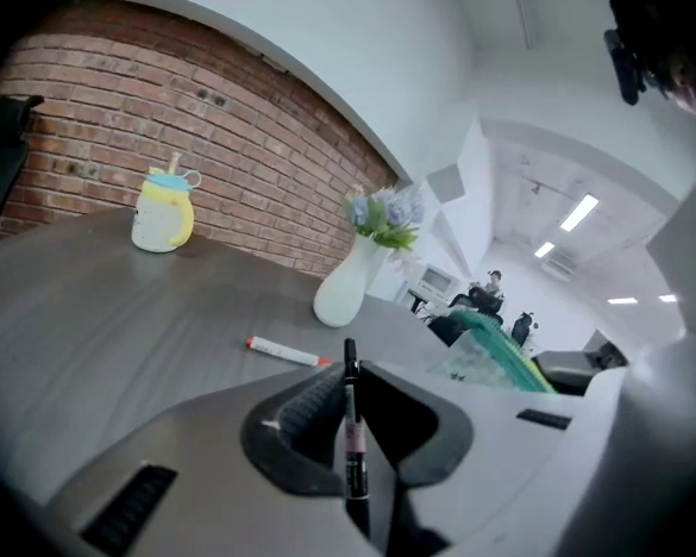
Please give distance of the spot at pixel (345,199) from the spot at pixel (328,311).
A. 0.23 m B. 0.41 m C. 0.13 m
A
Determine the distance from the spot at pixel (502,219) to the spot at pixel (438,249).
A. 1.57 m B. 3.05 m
B
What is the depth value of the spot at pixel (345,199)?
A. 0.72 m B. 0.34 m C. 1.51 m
B
